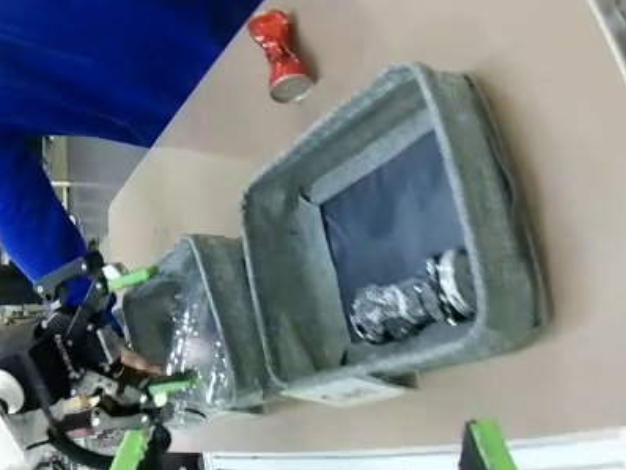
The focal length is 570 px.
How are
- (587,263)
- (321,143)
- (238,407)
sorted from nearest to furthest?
(587,263), (321,143), (238,407)

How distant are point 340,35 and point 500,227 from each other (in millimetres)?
330

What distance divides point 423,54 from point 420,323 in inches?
9.87

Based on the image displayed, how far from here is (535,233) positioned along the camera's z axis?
42.0 cm

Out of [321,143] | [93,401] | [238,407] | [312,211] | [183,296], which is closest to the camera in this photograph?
[93,401]

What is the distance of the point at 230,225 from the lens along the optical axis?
2.700 ft

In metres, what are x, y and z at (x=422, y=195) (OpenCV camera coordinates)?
(0.099, -0.036, 0.509)

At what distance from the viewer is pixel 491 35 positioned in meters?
0.451

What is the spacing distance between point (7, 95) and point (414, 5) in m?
0.680

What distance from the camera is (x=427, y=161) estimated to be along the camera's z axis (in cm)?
50.4

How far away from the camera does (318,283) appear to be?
625 millimetres

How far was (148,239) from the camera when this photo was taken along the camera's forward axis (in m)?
1.104

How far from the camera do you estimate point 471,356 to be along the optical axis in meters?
0.425

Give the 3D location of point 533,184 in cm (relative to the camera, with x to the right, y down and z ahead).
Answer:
(17.3, -4.1, 42.2)

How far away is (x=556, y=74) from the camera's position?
40.3 centimetres

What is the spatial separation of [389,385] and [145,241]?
75.5 cm

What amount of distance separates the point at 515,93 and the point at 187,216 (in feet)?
2.103

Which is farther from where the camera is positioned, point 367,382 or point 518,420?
point 367,382

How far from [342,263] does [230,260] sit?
161 millimetres

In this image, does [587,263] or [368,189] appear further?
[368,189]

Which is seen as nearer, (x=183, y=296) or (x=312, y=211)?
(x=312, y=211)

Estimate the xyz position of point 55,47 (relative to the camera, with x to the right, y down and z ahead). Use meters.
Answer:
(-0.416, -0.311, 0.828)

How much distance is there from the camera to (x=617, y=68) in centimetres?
36.0
